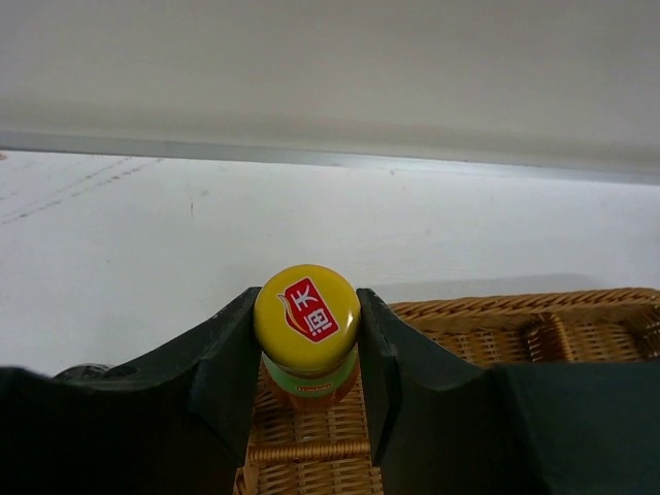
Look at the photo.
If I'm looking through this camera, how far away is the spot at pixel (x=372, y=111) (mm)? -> About 438 mm
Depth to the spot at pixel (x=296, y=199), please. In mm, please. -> About 446 mm
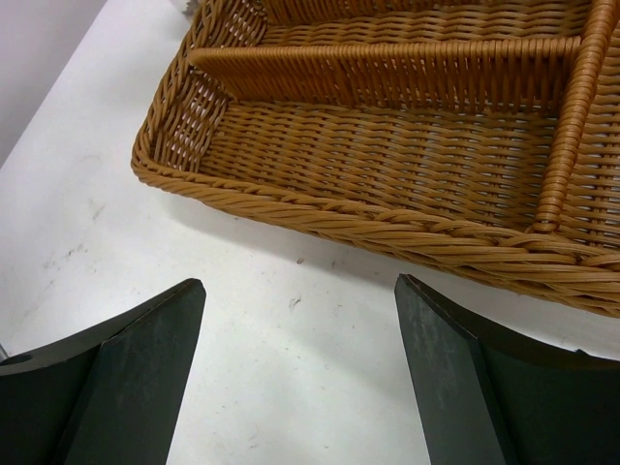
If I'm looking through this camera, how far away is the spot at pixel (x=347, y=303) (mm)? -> About 227 mm
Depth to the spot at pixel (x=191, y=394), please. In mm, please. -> About 255 mm
